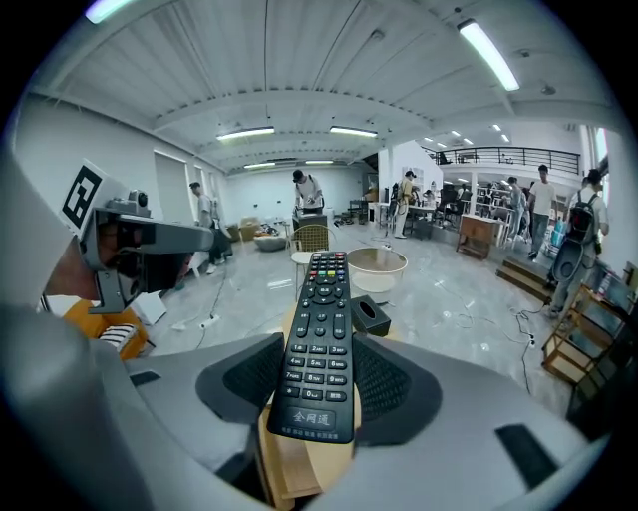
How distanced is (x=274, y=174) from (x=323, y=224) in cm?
440.4

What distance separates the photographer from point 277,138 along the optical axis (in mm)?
3215

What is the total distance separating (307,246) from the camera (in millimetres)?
2402

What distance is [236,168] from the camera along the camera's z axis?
192.84 inches

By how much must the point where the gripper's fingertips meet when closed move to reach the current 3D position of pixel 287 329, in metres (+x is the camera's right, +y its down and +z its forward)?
(-0.146, 0.289, 0.580)

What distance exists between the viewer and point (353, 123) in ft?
9.336

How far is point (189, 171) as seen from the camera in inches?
109.97

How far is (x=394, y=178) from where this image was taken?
4172 mm

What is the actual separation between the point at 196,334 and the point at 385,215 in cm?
517.2

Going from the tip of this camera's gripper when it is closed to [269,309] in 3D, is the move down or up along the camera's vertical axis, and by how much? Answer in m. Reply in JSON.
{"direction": "down", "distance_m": 0.475}

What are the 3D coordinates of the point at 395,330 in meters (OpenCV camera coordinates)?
(0.358, 0.332, 0.619)

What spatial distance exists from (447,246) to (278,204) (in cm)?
569.8

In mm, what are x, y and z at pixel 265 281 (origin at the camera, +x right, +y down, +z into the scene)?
(-747, 311, 2028)

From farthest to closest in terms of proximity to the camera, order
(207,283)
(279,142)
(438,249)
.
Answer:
(279,142) → (438,249) → (207,283)

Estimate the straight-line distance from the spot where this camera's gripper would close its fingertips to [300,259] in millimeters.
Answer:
1388

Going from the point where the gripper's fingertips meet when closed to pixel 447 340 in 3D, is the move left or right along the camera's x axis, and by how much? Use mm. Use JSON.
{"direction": "right", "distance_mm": 1048}

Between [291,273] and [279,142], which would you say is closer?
[291,273]

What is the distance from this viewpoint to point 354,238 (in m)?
3.682

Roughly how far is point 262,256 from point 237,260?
0.532 m

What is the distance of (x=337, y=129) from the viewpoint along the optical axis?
2.666 meters

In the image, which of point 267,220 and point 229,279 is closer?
point 229,279

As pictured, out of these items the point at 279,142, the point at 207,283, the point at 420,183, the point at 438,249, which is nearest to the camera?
the point at 207,283

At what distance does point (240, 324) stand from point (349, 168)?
633.2 cm

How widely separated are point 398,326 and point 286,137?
4.624m

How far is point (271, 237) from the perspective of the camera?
3.133 meters

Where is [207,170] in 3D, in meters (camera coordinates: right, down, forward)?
(-3.611, -2.920, 3.787)

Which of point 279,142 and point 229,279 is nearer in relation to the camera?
point 229,279
